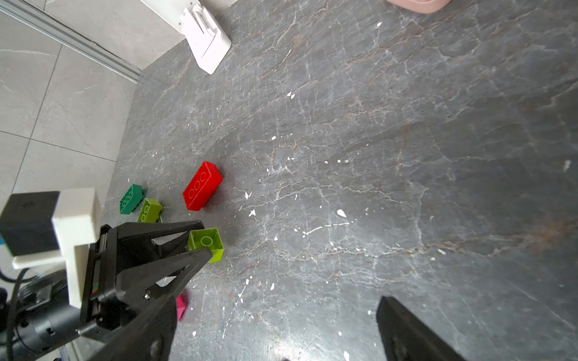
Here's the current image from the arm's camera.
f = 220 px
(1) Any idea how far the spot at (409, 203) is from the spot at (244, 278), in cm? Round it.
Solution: 19 cm
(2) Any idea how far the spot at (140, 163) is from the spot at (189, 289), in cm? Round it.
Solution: 35 cm
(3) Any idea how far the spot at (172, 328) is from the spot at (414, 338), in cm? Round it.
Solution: 9 cm
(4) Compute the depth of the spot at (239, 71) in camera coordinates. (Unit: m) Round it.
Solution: 0.35 m
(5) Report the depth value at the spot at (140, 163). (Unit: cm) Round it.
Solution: 51 cm
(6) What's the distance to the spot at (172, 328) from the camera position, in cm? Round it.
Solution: 9 cm
